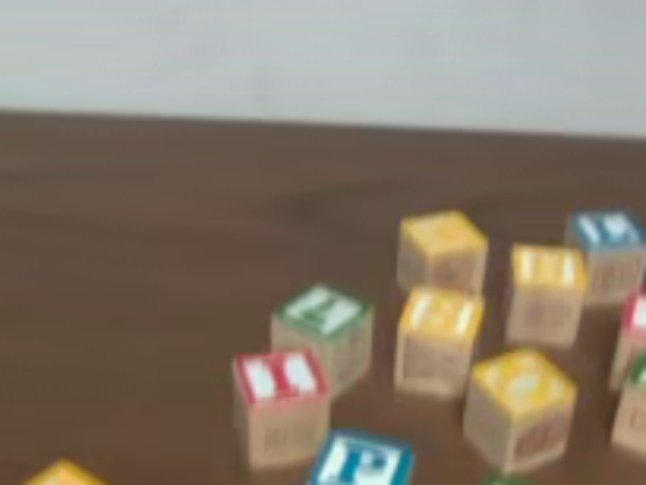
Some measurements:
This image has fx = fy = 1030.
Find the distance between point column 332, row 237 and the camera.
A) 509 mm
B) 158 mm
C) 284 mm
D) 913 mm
A
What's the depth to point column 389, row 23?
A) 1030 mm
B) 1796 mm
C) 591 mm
C
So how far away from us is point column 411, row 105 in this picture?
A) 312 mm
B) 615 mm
B
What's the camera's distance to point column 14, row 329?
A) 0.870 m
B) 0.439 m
B
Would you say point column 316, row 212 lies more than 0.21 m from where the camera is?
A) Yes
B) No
A
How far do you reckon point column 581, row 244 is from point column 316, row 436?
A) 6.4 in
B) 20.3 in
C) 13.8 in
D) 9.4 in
A
